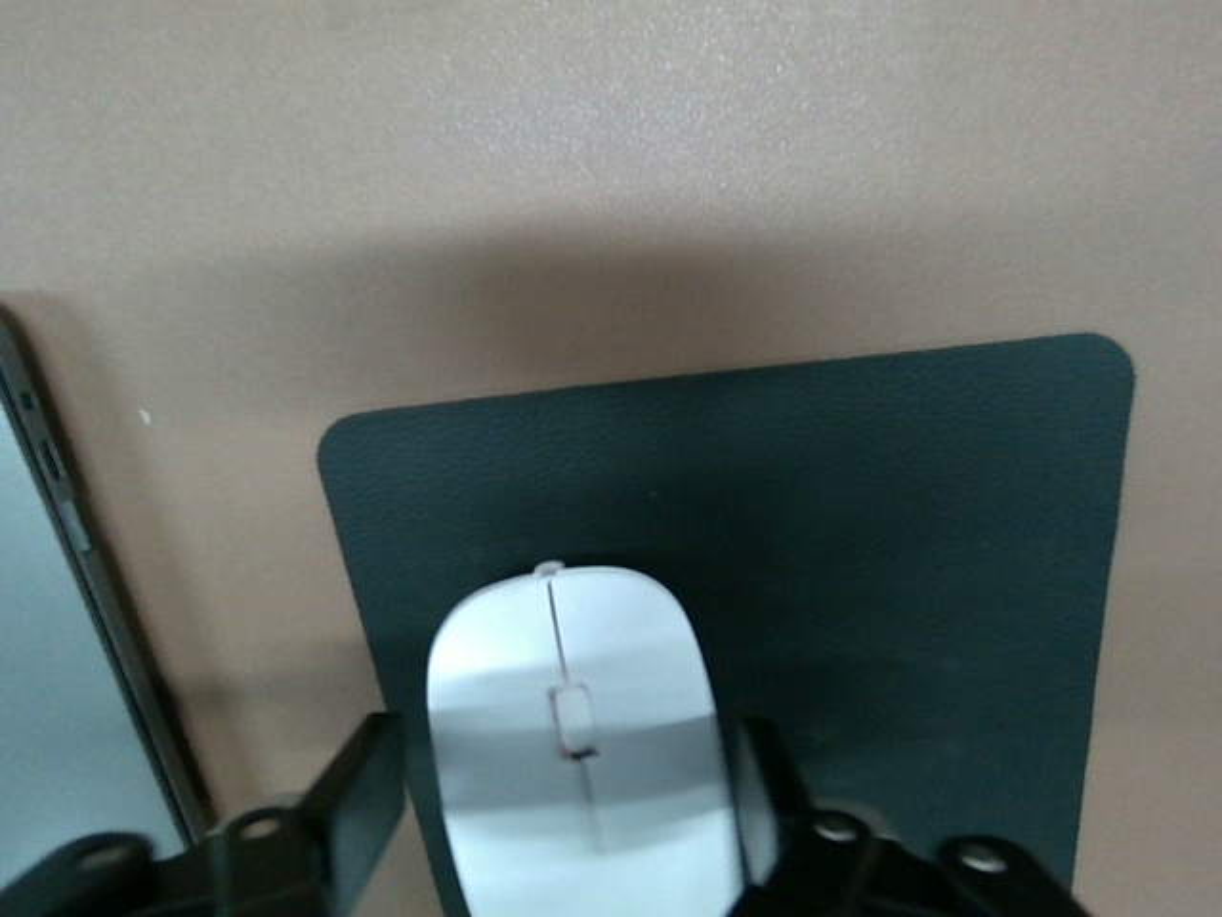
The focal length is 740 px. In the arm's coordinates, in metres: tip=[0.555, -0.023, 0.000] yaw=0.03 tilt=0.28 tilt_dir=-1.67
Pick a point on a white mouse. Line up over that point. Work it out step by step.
White mouse: at (571, 767)
Spot straight below the gripper: (570, 746)
Offset right in the image ~ 0.002 m
Offset up in the image ~ 0.009 m, after correcting for the viewing angle (in raw pixels, the point is below the landing spot)
Image right, in the arm's axes = (cos(yaw), sin(yaw)) = (cos(0.03), sin(0.03)) = (1.000, 0.030)
Image up, in the arm's axes = (-sin(yaw), cos(yaw)) = (-0.030, 1.000)
Move = offset right * image right + offset up * image up = 0.002 * (1.000, 0.030) + 0.009 * (-0.030, 1.000) = (0.002, 0.009) m
Target = tip + move = (0.555, -0.023) + (0.002, 0.009) = (0.557, -0.014) m
Distance to move = sqrt(0.002**2 + 0.009**2) = 0.009 m
Lined up before moving (within 0.02 m)? 0.009 < 0.02, so yes
